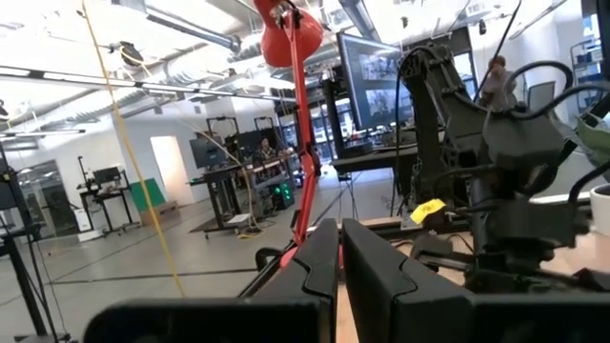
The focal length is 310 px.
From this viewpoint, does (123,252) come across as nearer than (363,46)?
No

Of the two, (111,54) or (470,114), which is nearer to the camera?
(470,114)

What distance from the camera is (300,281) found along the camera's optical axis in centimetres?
6.3

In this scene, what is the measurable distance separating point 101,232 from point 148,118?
8.239 feet

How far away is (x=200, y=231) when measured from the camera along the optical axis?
5079 mm

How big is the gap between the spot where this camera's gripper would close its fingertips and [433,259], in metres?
0.239

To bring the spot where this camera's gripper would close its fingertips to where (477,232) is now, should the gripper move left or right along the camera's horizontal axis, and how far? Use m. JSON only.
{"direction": "right", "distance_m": 0.169}

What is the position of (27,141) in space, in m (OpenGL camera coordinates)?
(-5.070, 0.609, -5.523)

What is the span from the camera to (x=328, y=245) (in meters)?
0.082

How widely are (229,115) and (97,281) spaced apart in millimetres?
3392

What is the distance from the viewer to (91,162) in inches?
232.18

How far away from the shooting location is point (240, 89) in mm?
5898

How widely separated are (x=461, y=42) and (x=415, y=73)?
562.7 cm

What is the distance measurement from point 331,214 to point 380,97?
2531 mm

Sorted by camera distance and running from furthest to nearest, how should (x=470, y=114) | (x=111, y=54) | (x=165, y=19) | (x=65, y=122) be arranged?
(x=65, y=122) → (x=111, y=54) → (x=165, y=19) → (x=470, y=114)

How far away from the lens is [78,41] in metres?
3.910

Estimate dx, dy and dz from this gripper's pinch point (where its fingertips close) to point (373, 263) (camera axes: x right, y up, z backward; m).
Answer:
(0.005, -0.002, 0.037)

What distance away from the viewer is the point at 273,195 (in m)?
5.291

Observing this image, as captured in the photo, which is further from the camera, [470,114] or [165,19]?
[165,19]

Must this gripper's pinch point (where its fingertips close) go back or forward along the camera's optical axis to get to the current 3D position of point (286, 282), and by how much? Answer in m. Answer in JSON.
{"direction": "back", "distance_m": 0.047}

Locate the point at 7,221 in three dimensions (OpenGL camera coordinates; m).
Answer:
(-1.885, -0.291, -1.920)

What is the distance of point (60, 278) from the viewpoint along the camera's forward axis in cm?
433.4

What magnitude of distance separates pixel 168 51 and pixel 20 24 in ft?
6.411

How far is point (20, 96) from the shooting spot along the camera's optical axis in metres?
4.883

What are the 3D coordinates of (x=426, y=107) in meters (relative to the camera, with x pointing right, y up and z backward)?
(0.240, 0.137, -0.620)

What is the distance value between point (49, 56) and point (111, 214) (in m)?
3.227

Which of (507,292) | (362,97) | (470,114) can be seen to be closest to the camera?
(507,292)
